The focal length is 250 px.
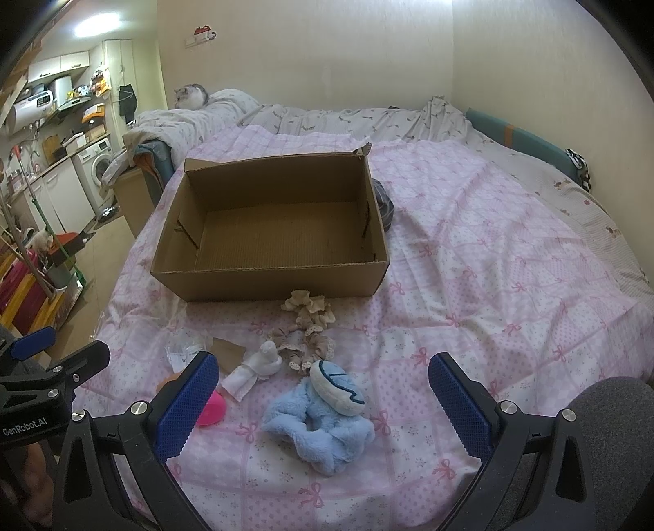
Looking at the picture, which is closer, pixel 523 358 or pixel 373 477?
pixel 373 477

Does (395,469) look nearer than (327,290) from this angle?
Yes

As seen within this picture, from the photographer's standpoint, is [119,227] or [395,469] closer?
[395,469]

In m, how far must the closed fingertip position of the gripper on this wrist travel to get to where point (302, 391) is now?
0.111

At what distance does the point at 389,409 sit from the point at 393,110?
5.339 feet

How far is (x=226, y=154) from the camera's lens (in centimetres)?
68.4

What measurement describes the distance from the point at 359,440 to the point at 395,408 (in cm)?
5.8

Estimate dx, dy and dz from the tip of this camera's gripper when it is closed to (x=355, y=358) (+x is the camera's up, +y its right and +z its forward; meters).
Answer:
(-0.045, 0.032, 0.133)

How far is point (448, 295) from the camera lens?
0.328 metres

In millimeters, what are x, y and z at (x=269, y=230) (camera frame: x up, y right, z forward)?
(86, -91, 398)

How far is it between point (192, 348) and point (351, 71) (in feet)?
5.997

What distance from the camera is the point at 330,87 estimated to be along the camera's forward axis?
1328 millimetres

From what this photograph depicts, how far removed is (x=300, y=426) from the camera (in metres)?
0.186

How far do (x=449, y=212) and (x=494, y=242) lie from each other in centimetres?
11.2

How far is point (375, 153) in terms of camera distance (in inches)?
29.50

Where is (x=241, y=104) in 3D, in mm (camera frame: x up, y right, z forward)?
(934, -437, 1018)

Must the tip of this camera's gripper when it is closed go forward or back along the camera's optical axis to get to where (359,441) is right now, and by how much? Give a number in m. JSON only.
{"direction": "forward", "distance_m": 0.045}

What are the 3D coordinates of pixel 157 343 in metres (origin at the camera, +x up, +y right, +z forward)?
(-0.080, -0.223, 0.274)

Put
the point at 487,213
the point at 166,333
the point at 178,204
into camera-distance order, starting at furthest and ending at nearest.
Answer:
1. the point at 487,213
2. the point at 178,204
3. the point at 166,333

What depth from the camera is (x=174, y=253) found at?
0.309m

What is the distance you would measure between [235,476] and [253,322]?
188mm

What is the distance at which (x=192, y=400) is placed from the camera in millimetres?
79

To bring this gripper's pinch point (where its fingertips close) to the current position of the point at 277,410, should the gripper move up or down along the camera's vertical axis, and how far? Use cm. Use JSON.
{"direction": "down", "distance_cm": 7.8}

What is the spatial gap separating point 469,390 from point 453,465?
0.564 feet

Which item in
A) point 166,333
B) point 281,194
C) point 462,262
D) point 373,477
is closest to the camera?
point 373,477

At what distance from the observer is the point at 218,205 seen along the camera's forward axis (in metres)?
0.406

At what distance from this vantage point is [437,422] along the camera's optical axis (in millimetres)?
200
